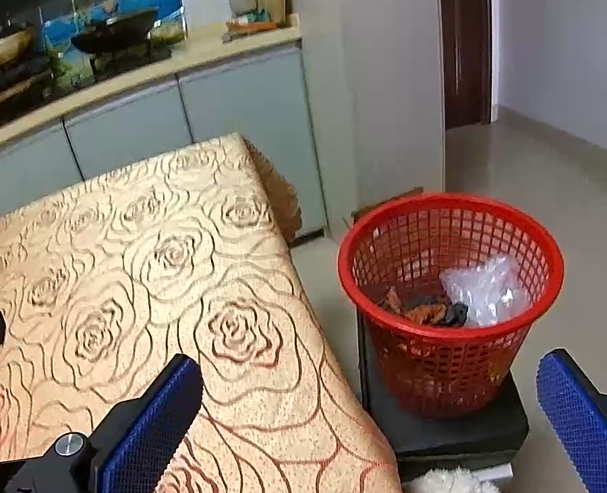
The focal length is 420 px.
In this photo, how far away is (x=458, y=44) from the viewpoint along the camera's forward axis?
199.4 cm

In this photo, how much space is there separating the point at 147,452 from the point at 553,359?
100 mm

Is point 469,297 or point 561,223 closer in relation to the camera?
point 469,297

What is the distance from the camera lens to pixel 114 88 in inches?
40.72

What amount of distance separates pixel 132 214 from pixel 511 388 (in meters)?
0.52

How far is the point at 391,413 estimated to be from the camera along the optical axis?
43.1 centimetres

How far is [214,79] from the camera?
112.9 centimetres

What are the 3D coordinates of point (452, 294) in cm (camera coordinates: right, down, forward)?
(14.6, 4.8, 38.9)

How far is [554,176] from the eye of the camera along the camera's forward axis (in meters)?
1.66

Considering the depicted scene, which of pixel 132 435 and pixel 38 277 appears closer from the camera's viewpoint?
pixel 132 435

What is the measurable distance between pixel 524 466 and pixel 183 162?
36.21 inches

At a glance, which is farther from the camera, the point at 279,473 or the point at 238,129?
the point at 238,129

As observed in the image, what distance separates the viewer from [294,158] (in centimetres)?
135.8

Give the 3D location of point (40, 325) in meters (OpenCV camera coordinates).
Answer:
(-0.282, 0.081, 0.369)

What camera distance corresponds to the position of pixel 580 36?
149.8cm

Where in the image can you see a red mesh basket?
(450,298)

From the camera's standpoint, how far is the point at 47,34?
1.26m

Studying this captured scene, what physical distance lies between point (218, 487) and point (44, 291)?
1.107ft
